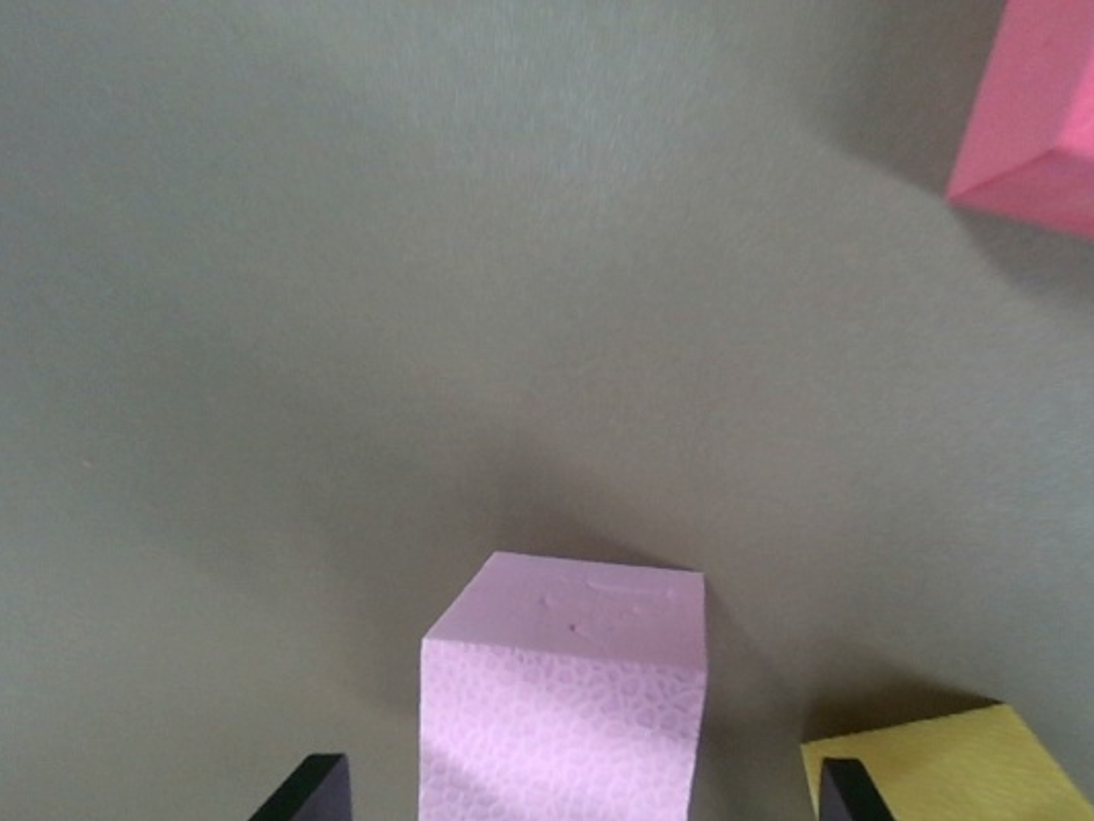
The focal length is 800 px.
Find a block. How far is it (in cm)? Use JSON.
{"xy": [561, 698], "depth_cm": 16.5}
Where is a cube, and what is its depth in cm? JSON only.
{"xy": [971, 789], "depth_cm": 19.4}
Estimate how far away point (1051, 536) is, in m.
0.215
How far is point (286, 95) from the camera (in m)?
0.201
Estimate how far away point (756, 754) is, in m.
0.236
